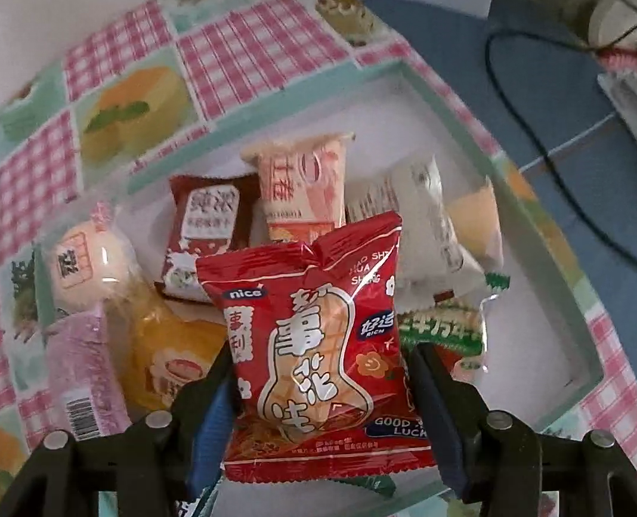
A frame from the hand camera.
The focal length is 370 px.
Query: From where this photo was taken, how far away is the surface at column 217, row 48? Give it in cm.
Result: 27.7cm.
Query: What is the depth value of the surface at column 309, row 387? Give it in cm.
Result: 9.5cm.
Query: Depth comparison between the surface at column 531, row 117 and the surface at column 439, row 8: which is farther?
Result: The surface at column 439, row 8.
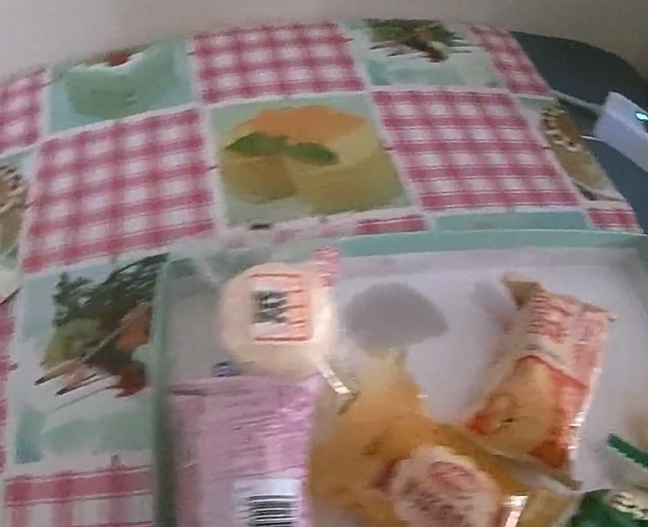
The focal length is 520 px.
Query: From where this photo was taken, how far away is the surface at column 364, row 91? Give it in cm.
Result: 37.8cm.
Query: What is the depth value of the surface at column 67, row 310? Give it in cm.
Result: 26.1cm.
Query: Depth comparison between the surface at column 122, row 3 and the surface at column 216, row 352: which is farther?
Result: The surface at column 122, row 3.
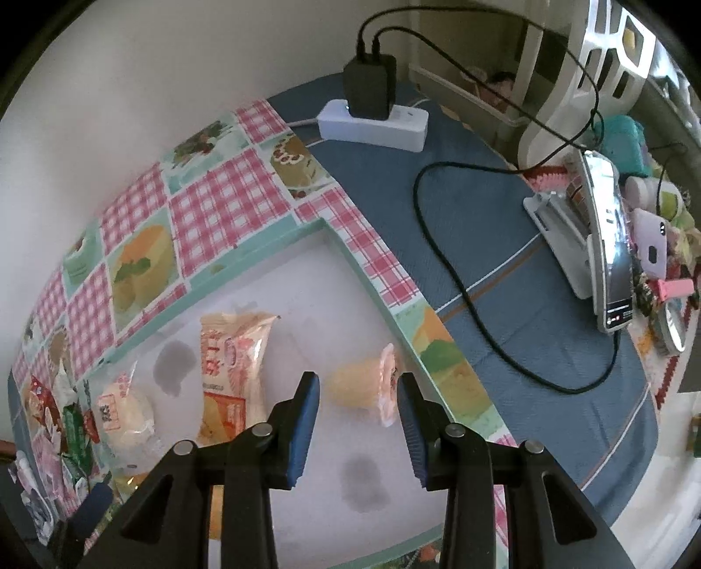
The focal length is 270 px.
Query: From where this photo was taken, how far away is the surface at column 209, row 244? Give it in cm.
Result: 22.5cm.
Query: What is the depth value of the surface at column 303, row 402? Give it in cm.
Result: 9.2cm.
Query: Depth comparison between the surface at column 309, row 379 and the surface at column 306, row 228: which is farther?
Result: The surface at column 306, row 228.
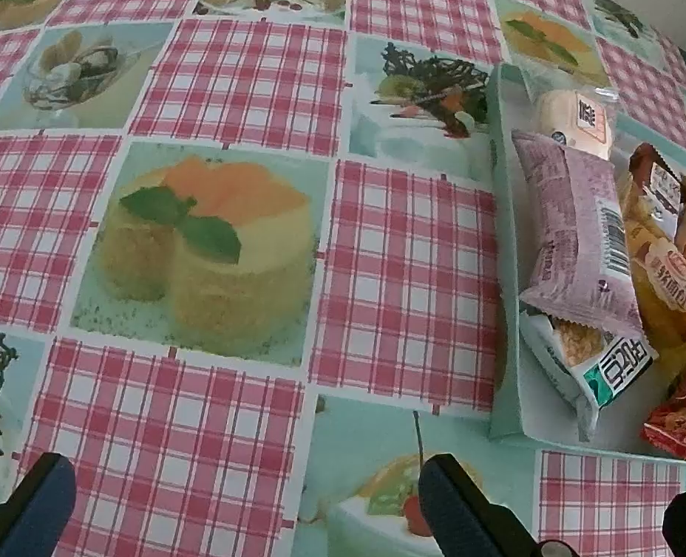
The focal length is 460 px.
Query: From where this photo was taken, how far away is the surface at column 202, row 262? Give it in cm.
Result: 21.0cm.
Query: What is the depth value of the surface at column 217, row 387? Give it in cm.
Result: 18.7cm.
Query: Depth comparison between the surface at column 542, row 459 and the surface at column 367, row 67: which is farther?
Result: The surface at column 367, row 67.
